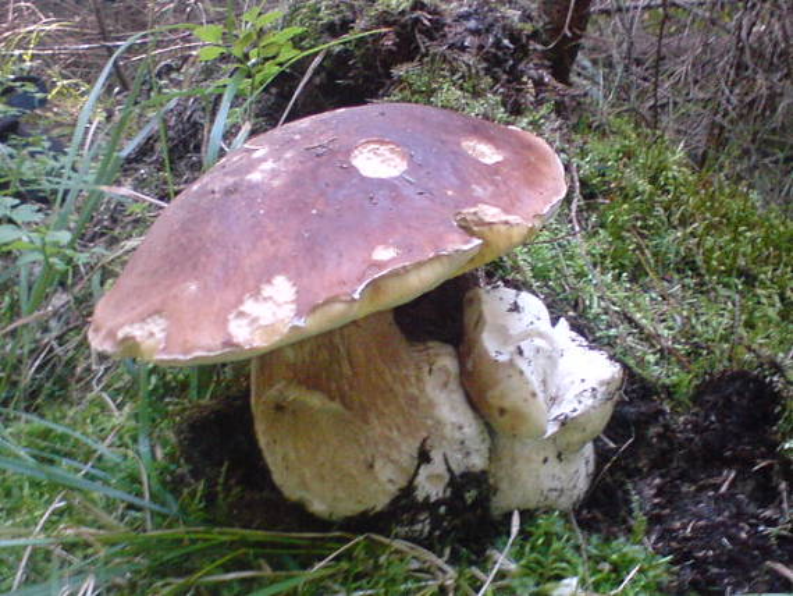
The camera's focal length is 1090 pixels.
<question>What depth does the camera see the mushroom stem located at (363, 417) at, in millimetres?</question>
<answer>421 mm.</answer>
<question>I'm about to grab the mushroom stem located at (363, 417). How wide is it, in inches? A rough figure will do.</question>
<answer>4 in.</answer>
